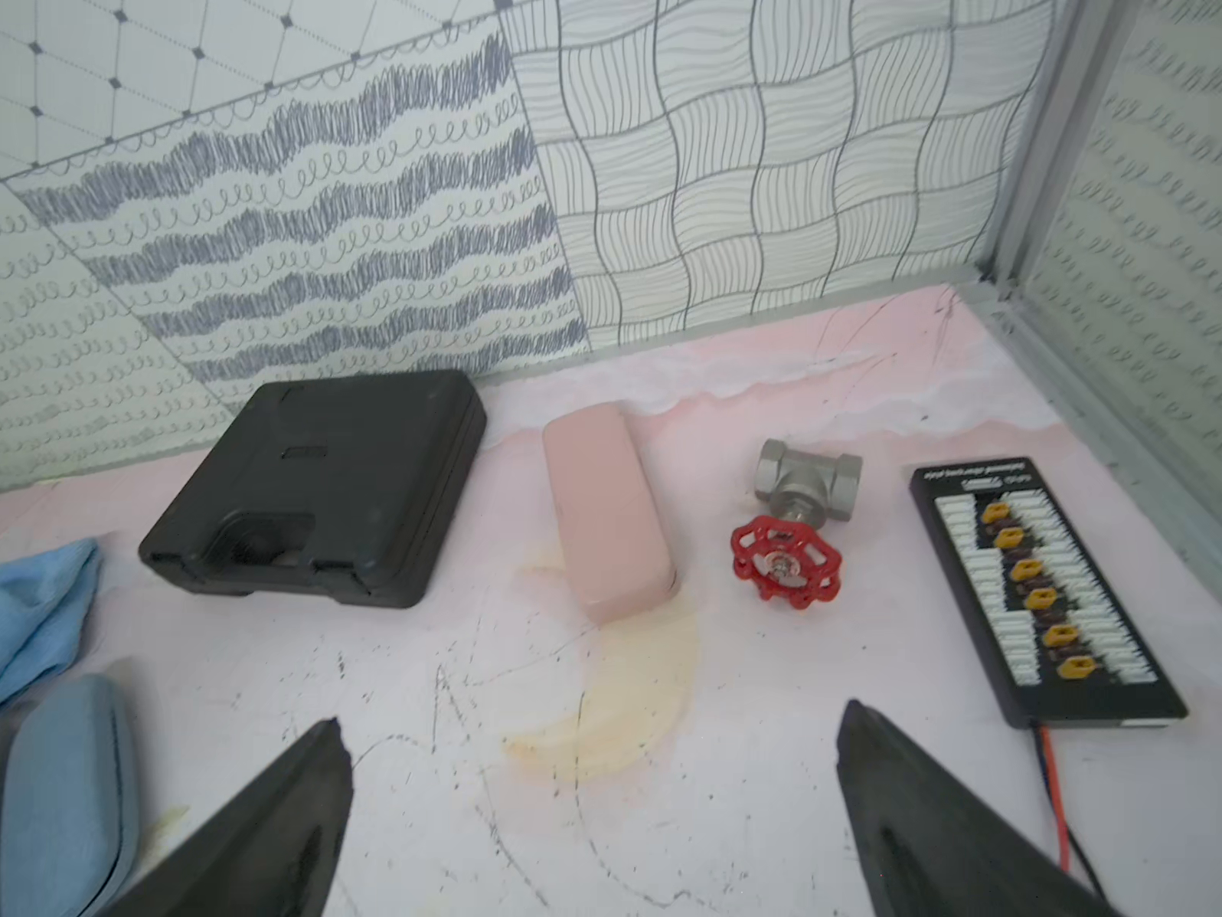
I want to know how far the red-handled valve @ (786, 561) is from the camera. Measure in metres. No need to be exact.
Approx. 0.29m.

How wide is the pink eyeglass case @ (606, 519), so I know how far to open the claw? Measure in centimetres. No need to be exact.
Approx. 7cm.

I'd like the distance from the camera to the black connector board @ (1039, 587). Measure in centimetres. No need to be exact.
Approx. 28cm.

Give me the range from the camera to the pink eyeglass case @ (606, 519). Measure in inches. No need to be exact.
Approx. 14in.

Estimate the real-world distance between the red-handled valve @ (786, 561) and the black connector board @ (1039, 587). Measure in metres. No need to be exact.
Approx. 0.13m.

